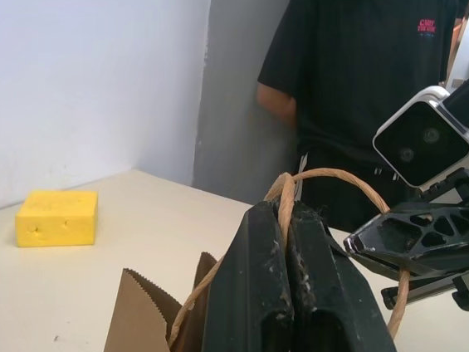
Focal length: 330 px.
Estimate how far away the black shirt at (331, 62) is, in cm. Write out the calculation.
Actual size ≈ 49.3 cm
Opposite edges: (267, 53), (445, 78)
Size in the image = √((445 - 267)² + (78 - 53)²) = 180 px
Distance from the camera = focal length · actual size / size in the image = 330 · 49.3 / 180 = 90.4 cm
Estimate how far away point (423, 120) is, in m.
0.182
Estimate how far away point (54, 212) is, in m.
0.464
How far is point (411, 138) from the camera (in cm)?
19.0
